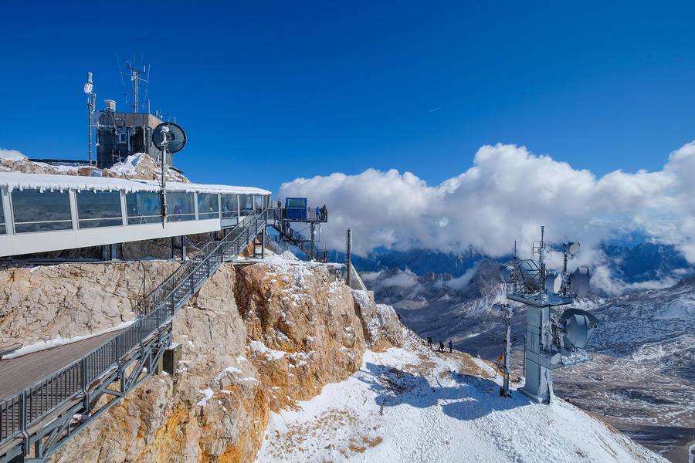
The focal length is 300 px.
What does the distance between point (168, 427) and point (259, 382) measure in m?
5.80

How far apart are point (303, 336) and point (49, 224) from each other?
1746 cm

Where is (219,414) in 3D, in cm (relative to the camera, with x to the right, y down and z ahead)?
(-710, 1019, 1653)

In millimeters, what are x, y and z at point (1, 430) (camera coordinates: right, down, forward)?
(-8071, 4634, 6934)

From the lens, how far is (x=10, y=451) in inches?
290

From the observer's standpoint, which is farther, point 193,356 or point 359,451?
point 359,451

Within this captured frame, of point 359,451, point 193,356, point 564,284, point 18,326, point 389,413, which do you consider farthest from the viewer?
point 564,284

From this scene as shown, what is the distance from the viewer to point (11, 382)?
9297 mm

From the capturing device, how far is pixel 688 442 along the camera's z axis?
52.9 m

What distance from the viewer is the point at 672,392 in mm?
75938

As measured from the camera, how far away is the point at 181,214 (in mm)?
20078

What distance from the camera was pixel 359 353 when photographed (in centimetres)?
3048

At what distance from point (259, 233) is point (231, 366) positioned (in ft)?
43.1

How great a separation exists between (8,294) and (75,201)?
4655mm

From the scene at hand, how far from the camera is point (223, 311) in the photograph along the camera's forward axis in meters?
20.6

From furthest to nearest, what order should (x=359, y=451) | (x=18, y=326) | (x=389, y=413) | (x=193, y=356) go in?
(x=389, y=413) → (x=359, y=451) → (x=193, y=356) → (x=18, y=326)

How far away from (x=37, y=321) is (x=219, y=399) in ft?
30.5

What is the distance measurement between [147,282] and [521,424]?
29402 mm

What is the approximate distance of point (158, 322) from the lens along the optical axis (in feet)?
46.1

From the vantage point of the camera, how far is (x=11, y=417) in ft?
24.7

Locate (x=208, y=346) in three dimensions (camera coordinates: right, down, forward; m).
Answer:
(-8.49, 7.03, 18.12)

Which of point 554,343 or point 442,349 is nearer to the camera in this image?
point 554,343

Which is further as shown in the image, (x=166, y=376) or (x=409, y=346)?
(x=409, y=346)
